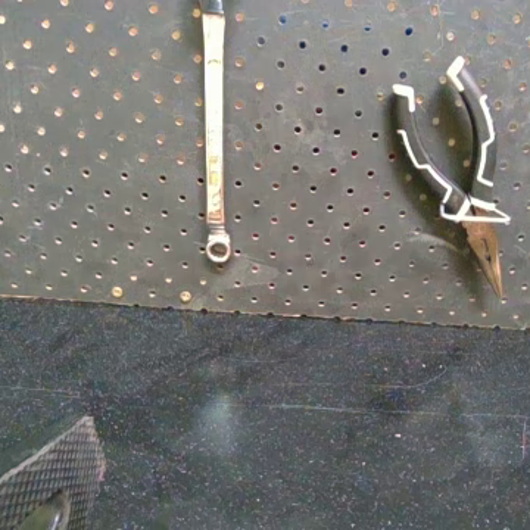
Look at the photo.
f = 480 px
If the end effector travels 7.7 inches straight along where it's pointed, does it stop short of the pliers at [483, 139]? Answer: Yep
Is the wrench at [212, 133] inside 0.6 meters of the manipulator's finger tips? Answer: Yep
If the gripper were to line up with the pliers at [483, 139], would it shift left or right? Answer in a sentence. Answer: For alignment with the pliers at [483, 139], the direction of travel is right.
